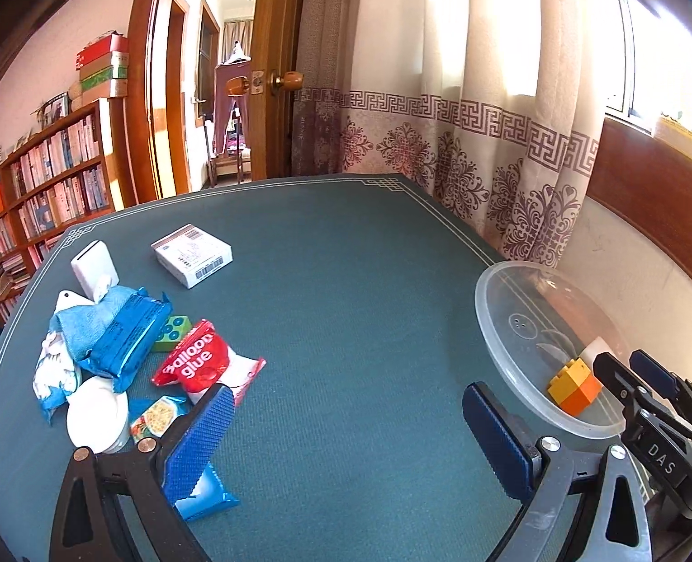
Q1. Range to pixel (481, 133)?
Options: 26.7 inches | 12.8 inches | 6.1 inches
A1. 12.8 inches

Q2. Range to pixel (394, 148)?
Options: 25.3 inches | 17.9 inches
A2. 25.3 inches

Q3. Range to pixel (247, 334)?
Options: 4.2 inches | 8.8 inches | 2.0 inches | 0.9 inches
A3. 8.8 inches

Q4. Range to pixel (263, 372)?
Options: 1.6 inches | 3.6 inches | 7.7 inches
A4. 7.7 inches

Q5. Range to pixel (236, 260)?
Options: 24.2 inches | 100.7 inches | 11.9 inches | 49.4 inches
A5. 11.9 inches

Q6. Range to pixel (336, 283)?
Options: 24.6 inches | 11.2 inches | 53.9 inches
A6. 11.2 inches

